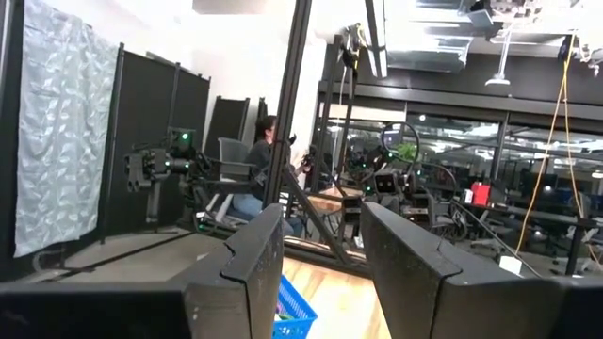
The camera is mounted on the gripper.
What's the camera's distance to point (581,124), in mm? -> 3780 millimetres.
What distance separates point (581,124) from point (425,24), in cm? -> ~237.7 centimetres
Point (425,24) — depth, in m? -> Approximately 3.438 metres.
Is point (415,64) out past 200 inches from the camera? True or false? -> False.
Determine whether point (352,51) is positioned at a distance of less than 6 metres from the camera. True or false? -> True.
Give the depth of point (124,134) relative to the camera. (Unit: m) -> Depth: 2.764 metres.
